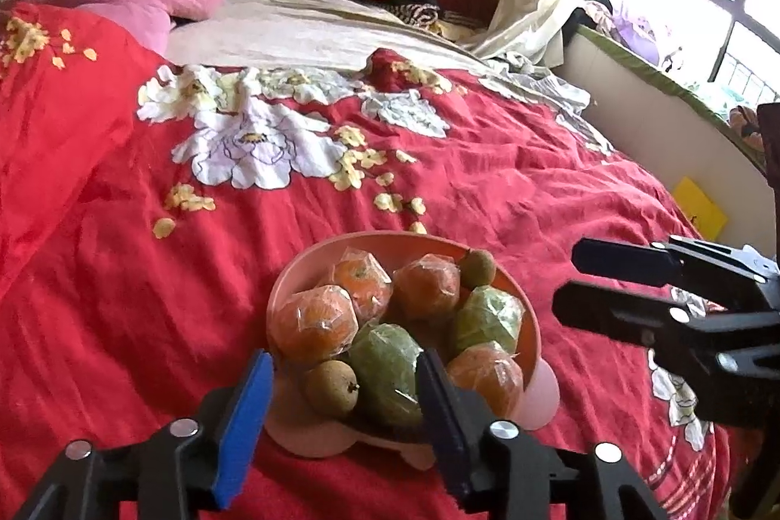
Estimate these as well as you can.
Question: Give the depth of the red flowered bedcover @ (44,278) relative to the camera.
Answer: About 183 millimeters

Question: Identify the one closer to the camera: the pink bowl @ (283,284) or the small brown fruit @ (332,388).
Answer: The small brown fruit

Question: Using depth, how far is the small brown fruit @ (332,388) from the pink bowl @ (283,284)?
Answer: About 69 millimeters

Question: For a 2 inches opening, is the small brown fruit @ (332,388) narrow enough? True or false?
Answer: True

